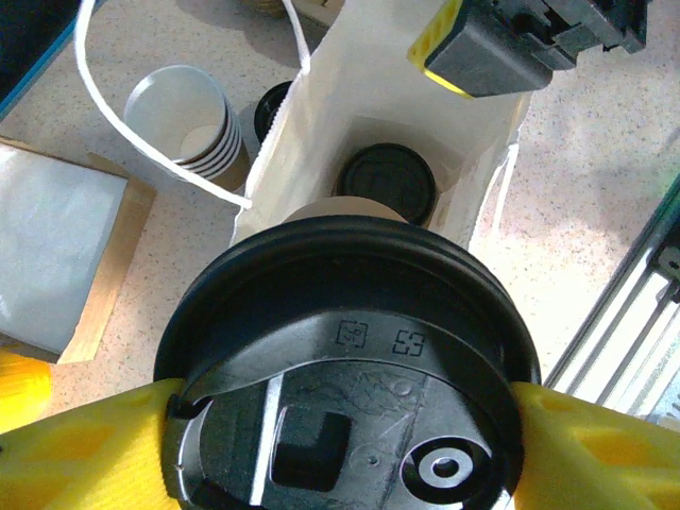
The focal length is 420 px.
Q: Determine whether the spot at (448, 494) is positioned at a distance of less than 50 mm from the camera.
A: No
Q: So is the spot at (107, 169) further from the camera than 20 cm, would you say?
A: Yes
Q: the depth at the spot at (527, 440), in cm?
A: 7.8 cm
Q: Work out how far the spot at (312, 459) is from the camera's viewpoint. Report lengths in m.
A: 0.078 m
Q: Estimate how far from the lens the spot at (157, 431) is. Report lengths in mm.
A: 75 mm
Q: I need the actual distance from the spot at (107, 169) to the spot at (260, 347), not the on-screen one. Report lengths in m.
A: 0.476 m
